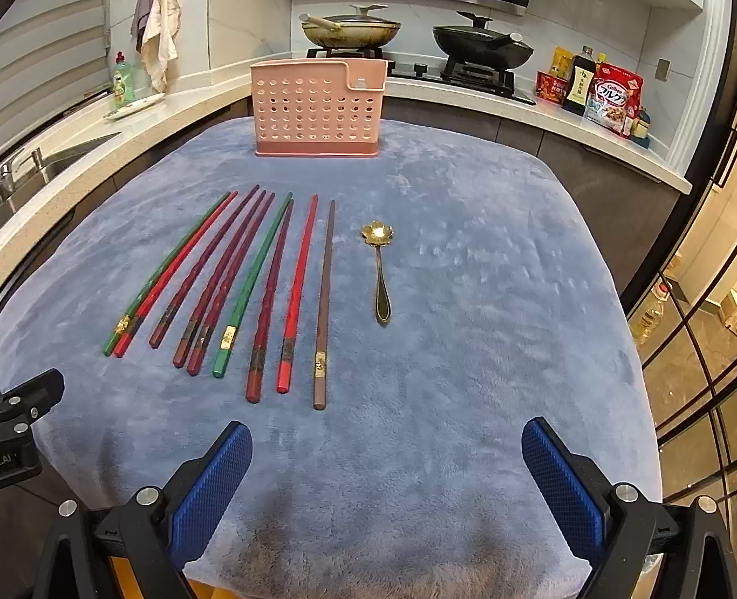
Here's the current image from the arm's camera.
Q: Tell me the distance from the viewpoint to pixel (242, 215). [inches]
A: About 13.2 inches.
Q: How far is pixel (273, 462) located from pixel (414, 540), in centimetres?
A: About 8.9 centimetres.
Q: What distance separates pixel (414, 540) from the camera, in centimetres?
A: About 14.0 centimetres.
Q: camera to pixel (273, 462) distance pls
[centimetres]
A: About 16.8 centimetres.
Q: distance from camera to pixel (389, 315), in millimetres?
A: About 248 millimetres.
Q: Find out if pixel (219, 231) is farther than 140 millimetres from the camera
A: Yes.
